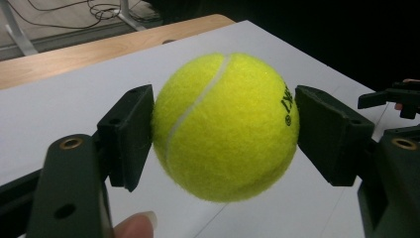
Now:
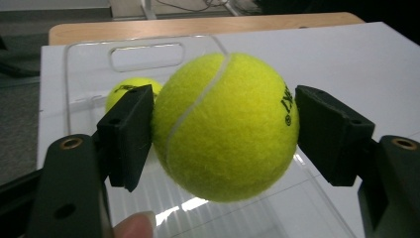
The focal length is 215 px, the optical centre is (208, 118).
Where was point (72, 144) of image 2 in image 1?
on the gripper
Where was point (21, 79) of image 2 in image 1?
out of view
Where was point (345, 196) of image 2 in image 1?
out of view
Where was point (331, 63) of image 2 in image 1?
hidden
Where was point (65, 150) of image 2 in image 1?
on the gripper
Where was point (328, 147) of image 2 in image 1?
on the gripper
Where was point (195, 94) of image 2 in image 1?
moved
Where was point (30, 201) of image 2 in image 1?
on the gripper
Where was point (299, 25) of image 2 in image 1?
[163, 39]
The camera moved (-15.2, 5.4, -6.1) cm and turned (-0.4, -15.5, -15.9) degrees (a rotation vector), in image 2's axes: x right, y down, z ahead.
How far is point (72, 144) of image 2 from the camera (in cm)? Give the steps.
In image 1: it moves with the camera, so can't triangulate
Depth ~ 7.4 cm
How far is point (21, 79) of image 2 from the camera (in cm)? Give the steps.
In image 1: out of view, so can't triangulate
Depth ~ 108.2 cm
